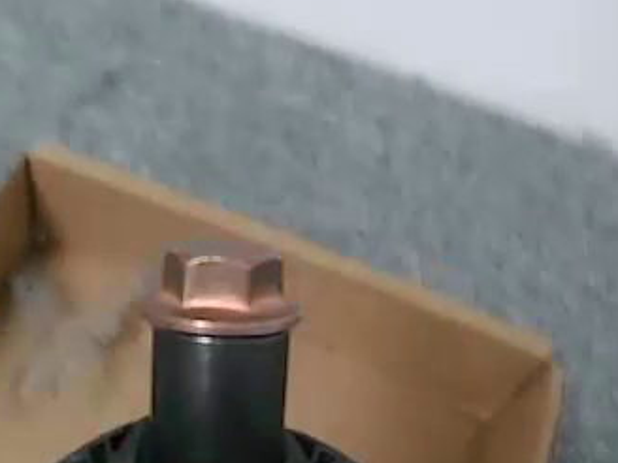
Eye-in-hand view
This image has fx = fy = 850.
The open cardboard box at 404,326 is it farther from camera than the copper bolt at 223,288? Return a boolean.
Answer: True
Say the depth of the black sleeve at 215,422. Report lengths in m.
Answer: 0.105 metres.
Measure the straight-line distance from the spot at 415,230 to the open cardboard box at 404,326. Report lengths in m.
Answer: 0.069 metres.
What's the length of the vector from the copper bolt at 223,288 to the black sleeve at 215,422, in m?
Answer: 0.017 metres.
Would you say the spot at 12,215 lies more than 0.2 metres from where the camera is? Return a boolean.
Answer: True
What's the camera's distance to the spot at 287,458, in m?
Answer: 0.115 metres.
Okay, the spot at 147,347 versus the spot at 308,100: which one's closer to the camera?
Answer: The spot at 147,347.
